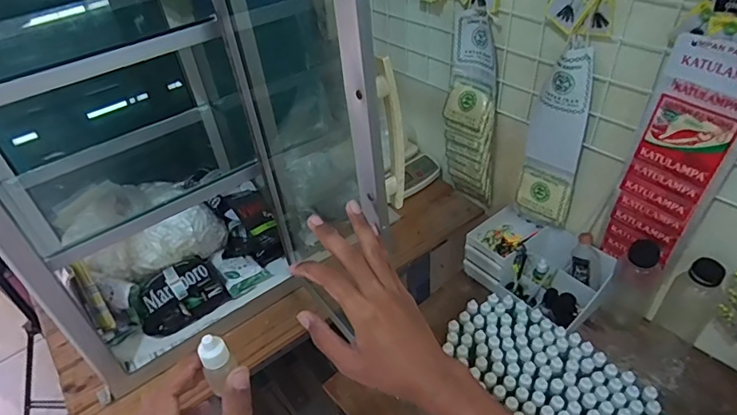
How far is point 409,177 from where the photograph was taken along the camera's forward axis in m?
1.023

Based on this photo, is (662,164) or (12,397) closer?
(662,164)

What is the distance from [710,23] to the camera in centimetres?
55.2

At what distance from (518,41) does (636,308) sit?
524mm

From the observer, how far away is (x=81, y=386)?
723 mm

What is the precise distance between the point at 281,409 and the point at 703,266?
90.3cm

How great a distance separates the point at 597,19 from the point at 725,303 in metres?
0.451

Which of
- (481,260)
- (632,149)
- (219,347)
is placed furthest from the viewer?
(481,260)

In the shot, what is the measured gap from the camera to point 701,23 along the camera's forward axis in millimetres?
559

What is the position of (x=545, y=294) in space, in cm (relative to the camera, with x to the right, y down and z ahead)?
(31.1, 15.4, 83.9)

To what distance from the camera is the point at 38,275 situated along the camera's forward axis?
55.3 cm

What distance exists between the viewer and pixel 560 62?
2.281 feet

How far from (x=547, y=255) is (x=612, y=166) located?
22.8 cm

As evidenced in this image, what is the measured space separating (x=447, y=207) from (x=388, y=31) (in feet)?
1.242

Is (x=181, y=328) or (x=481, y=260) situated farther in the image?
(x=481, y=260)

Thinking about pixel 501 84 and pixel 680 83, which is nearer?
pixel 680 83

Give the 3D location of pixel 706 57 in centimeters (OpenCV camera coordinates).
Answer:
(40.4, -18.0, 57.0)

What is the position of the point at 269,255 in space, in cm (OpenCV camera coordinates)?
(-17.2, 8.4, 82.8)

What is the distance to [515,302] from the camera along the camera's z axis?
33.10 inches

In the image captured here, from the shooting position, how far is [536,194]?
0.857 m

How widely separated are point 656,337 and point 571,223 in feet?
0.776

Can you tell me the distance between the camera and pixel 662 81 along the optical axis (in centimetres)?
62.3

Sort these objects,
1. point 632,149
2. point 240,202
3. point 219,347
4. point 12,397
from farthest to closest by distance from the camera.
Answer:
point 12,397, point 240,202, point 632,149, point 219,347
